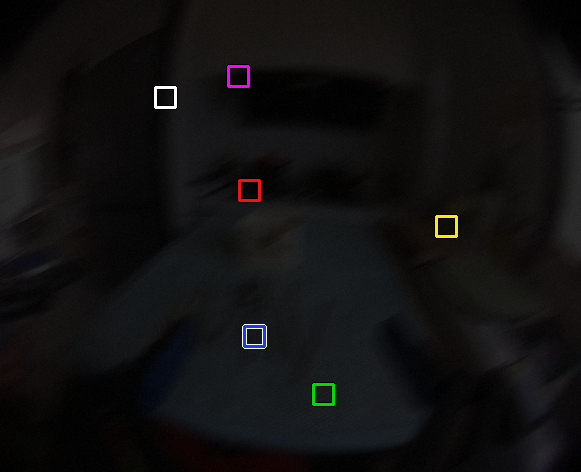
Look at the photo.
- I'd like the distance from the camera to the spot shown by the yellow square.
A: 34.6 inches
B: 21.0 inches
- A: 34.6 inches
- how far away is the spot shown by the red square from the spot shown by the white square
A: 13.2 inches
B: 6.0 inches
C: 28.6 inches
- C: 28.6 inches
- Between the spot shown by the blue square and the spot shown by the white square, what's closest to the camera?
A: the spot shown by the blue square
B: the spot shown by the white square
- A: the spot shown by the blue square
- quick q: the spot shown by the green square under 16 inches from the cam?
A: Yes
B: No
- A: Yes
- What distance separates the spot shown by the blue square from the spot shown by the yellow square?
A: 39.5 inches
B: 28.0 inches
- A: 39.5 inches
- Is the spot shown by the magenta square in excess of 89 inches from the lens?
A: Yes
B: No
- B: No
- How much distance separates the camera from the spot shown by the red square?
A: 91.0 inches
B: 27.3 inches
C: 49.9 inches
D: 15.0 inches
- C: 49.9 inches
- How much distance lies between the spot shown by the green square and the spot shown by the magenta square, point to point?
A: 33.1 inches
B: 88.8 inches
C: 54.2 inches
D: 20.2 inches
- C: 54.2 inches
